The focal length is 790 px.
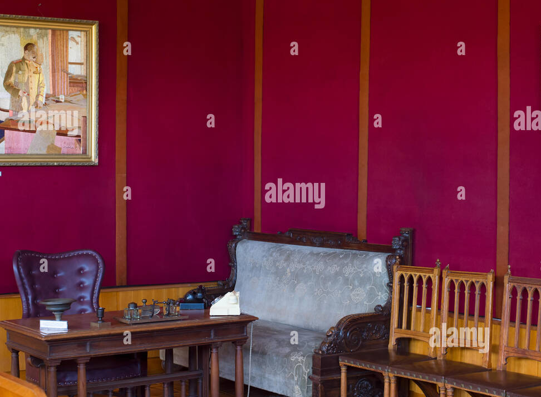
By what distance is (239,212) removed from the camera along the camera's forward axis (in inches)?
297

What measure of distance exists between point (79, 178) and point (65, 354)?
8.56ft

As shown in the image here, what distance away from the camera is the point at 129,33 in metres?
6.95

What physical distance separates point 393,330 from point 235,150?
2.76 meters

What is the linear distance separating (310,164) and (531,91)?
88.7 inches

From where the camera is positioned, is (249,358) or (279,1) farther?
(279,1)

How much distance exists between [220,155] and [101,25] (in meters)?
1.57

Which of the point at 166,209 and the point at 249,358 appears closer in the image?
the point at 249,358

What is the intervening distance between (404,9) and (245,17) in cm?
208

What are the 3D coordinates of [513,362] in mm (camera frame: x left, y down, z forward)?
(-1565, 1059, 5013)

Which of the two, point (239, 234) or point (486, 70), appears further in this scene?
point (239, 234)

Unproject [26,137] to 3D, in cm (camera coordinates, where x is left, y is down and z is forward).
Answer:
(195, -49, 641)

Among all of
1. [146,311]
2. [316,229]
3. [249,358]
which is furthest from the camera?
[316,229]

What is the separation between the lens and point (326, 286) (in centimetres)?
601

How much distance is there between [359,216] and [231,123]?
183 cm

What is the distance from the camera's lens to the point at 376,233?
6.12m

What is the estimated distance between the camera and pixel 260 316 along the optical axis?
260 inches

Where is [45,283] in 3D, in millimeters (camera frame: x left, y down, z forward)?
(1585, 600, 5608)

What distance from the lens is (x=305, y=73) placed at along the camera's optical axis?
270 inches

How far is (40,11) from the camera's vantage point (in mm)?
6475

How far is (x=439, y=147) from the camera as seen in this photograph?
18.4 ft

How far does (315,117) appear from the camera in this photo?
265 inches

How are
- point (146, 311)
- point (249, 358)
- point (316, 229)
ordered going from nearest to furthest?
point (146, 311)
point (249, 358)
point (316, 229)
